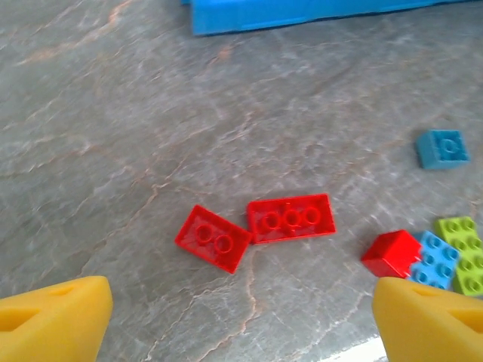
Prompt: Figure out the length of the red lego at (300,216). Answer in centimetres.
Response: 6.5

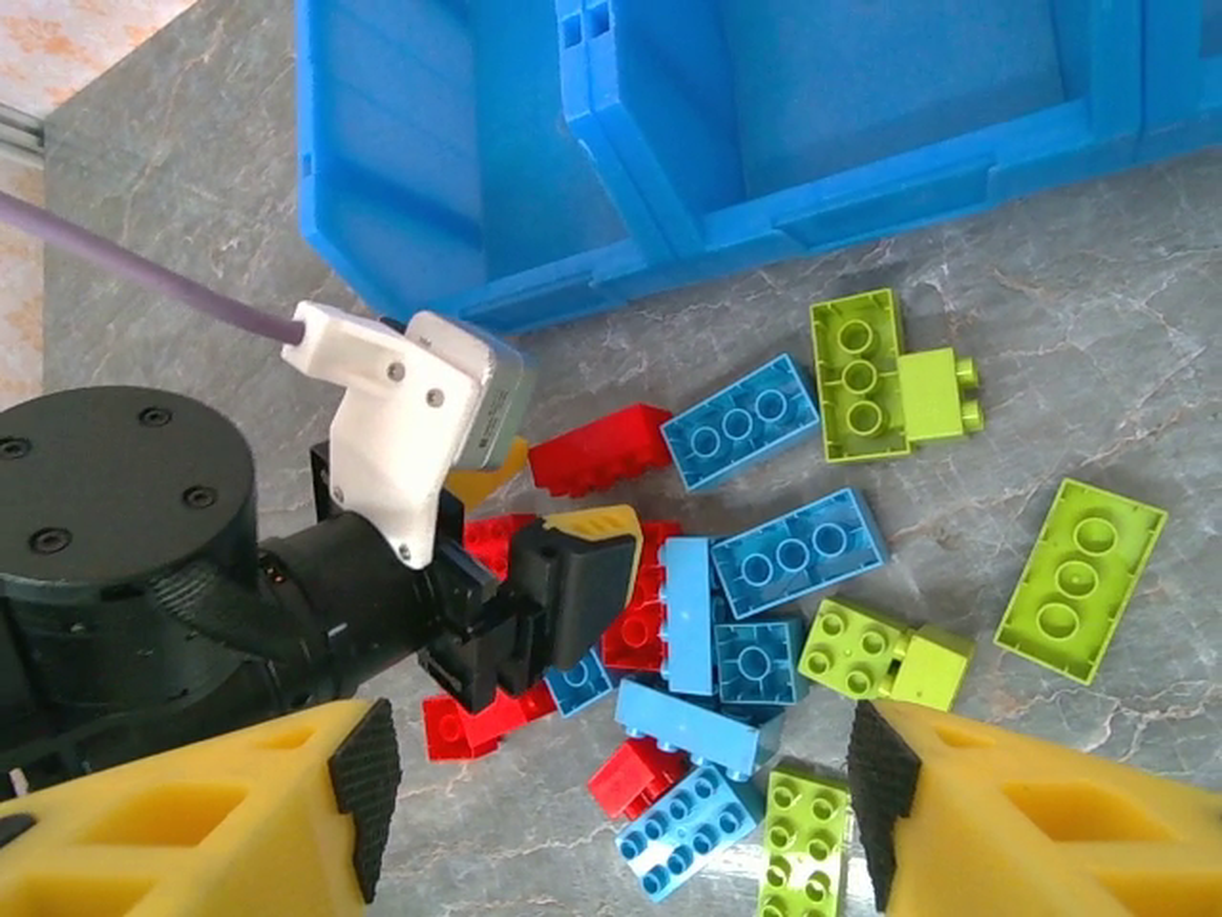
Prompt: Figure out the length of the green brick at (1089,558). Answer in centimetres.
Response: 6.4

